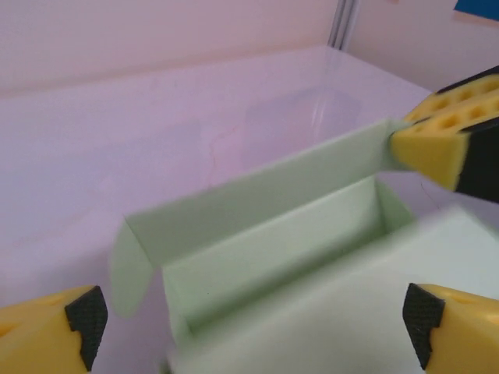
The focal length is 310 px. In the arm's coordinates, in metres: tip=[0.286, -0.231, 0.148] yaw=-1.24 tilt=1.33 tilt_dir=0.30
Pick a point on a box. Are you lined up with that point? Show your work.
Box: pixel (273, 257)
Going straight down, the gripper lands: below the image
Offset right in the image ≈ 0.017 m
Offset up in the image ≈ 0.062 m
Image right, in the arm's axes = (cos(yaw), sin(yaw)) = (cos(-1.24), sin(-1.24)) = (0.325, -0.946)
Image up, in the arm's axes = (-sin(yaw), cos(yaw)) = (0.946, 0.325)
Move = offset right × image right + offset up × image up = 0.017 × (0.325, -0.946) + 0.062 × (0.946, 0.325) = (0.064, 0.004) m
Target = tip + move = (0.286, -0.231) + (0.064, 0.004) = (0.350, -0.227) m
Distance to move = √(0.064² + 0.004²) = 0.064 m
Lined up (within 0.02 m)? 0.064 ≥ 0.02, so no
